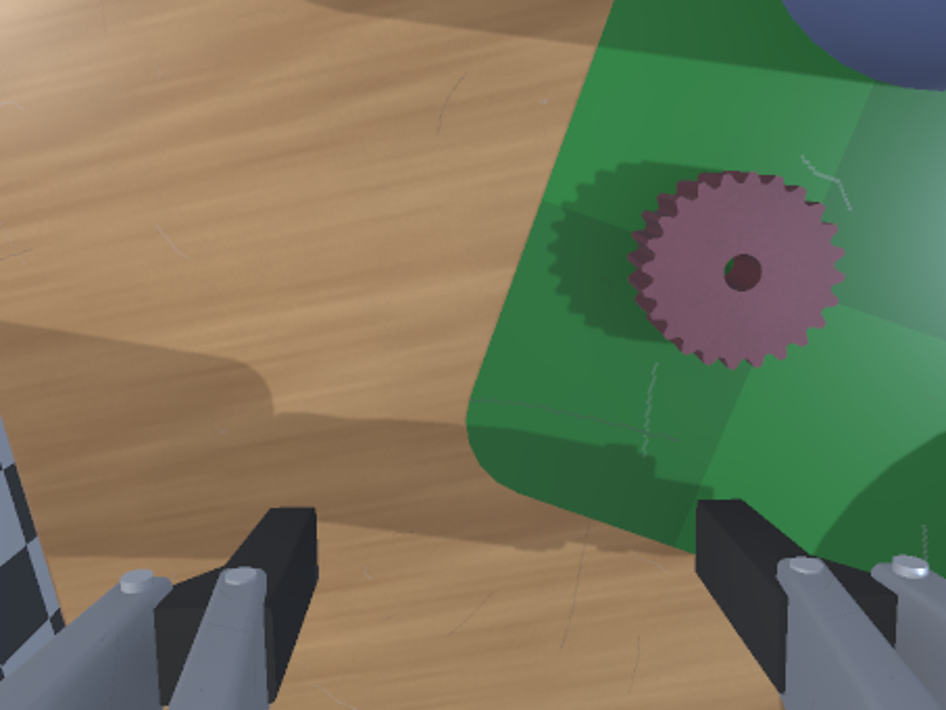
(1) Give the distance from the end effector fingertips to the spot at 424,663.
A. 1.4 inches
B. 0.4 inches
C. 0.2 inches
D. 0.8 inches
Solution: A
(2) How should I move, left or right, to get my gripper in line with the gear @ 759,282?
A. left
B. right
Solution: B
